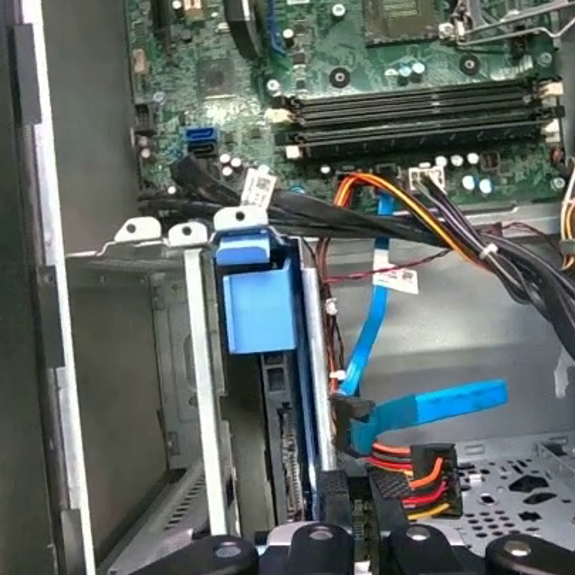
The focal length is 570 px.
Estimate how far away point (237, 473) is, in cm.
18.8
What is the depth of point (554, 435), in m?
0.34
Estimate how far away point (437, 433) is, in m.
0.34
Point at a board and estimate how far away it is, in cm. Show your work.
Position in the image: (192, 83)
Opposite edges: (132, 70), (555, 70)
Apparent size = 555 - 132 = 423 px
Real size ≈ 24.2 cm
Distance from the camera = focal length × real size / apparent size = 570 × 24.2 / 423 = 32.6 cm
